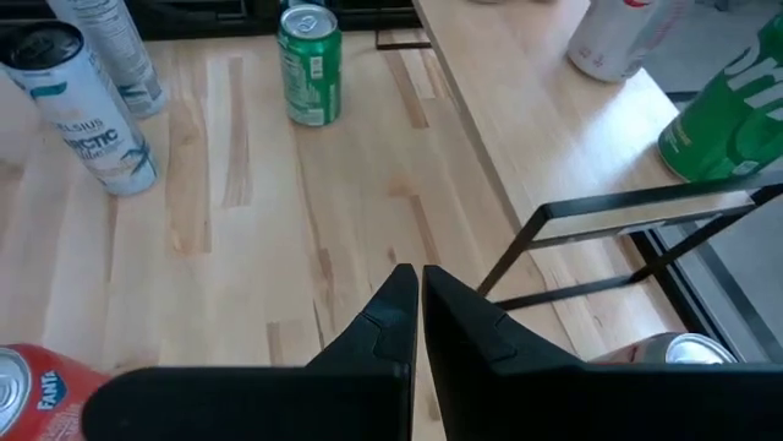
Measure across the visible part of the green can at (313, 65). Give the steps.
Physical span ≈ 6.0 cm
Opposite edges: (282, 65), (340, 65)
Apparent span = 340 - 282 = 58 px
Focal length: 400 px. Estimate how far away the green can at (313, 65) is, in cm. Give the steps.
Distance = focal length × physical span / apparent span = 400 × 6.0 / 58 = 41.4 cm
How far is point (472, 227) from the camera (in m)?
0.43
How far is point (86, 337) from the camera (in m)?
0.33
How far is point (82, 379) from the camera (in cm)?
24.5
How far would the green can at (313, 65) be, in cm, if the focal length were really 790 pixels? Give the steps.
Distance = focal length × physical span / apparent span = 790 × 6.0 / 58 = 81.7 cm
